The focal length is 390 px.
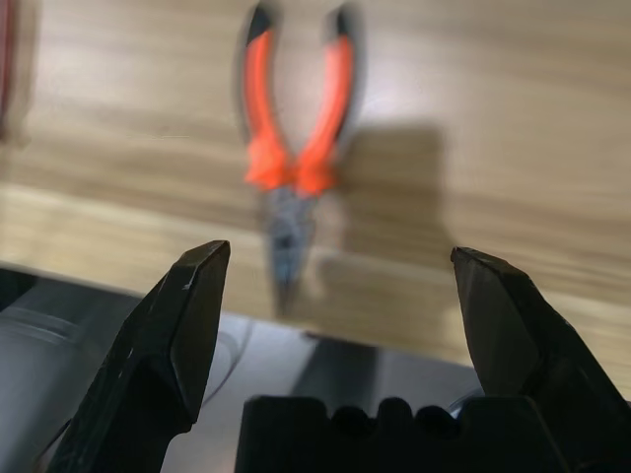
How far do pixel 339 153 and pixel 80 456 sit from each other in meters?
0.176

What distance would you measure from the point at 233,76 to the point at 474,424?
20.0 cm

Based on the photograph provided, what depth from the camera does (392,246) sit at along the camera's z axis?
215mm

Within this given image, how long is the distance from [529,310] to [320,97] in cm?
15.3

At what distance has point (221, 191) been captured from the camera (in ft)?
0.731

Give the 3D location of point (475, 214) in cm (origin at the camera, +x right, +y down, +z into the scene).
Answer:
(8.9, -1.2, 20.5)

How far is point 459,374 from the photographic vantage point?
84.0 centimetres

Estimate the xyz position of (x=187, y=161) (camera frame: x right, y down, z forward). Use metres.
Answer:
(-0.068, -0.043, 0.222)

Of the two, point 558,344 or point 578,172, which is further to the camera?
point 578,172

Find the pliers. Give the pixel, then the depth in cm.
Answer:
(265, 156), 20.6 cm

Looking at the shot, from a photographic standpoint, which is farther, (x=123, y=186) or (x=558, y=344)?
(x=123, y=186)

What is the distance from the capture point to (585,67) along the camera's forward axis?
183 mm

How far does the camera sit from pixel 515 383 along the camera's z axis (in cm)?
8.6

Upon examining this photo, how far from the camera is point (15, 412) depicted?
290mm

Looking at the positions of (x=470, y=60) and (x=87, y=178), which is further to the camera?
(x=87, y=178)

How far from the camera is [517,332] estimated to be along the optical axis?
0.087 m

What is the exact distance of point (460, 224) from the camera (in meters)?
0.207

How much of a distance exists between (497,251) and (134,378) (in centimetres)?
19.1
